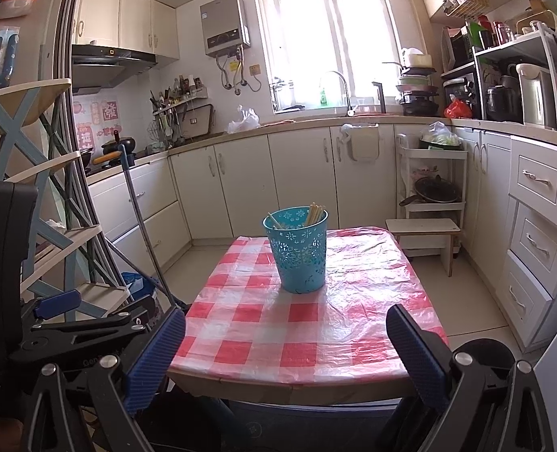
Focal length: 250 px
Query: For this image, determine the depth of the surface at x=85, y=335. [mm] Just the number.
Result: 91
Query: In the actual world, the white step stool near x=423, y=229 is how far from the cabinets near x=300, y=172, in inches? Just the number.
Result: 30.5
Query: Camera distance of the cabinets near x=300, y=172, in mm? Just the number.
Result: 1466
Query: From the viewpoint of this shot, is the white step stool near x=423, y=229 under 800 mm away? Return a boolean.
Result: False
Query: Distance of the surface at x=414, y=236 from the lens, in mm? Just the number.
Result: 1056
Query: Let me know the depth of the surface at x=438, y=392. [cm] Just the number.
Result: 5.9
